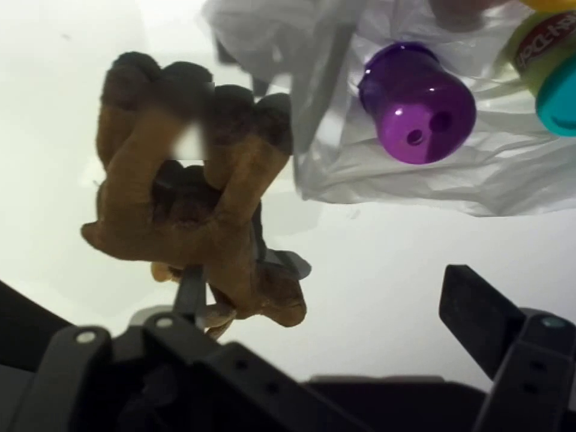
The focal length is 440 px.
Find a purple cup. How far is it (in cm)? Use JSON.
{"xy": [415, 108], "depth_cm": 20.8}
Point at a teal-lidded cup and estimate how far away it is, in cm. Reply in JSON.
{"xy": [564, 74], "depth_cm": 20.3}
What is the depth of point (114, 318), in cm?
42.7
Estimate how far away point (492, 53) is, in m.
0.242
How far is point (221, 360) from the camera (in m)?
0.092
